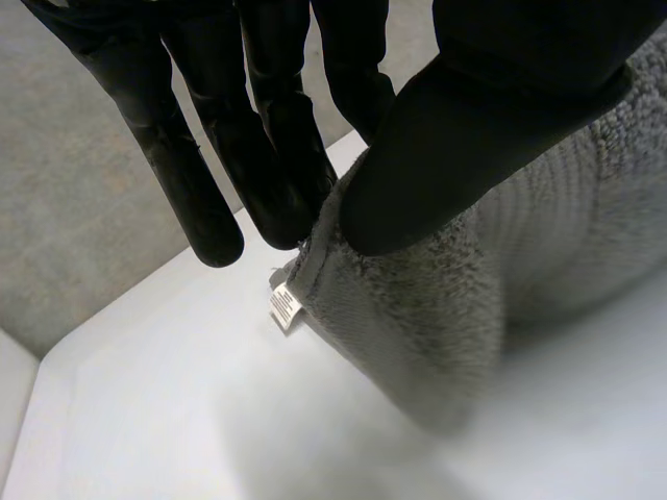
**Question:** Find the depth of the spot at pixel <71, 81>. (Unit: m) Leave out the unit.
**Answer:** 0.569

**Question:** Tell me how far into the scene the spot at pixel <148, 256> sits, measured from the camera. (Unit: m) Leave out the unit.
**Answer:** 0.669

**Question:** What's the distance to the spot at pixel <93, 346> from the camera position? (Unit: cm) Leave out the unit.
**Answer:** 53.2

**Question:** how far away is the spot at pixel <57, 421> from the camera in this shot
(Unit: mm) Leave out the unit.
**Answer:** 414

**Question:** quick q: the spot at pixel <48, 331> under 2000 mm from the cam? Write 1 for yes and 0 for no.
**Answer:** 1

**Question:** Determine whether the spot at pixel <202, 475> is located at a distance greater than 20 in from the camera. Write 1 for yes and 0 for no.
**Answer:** 0

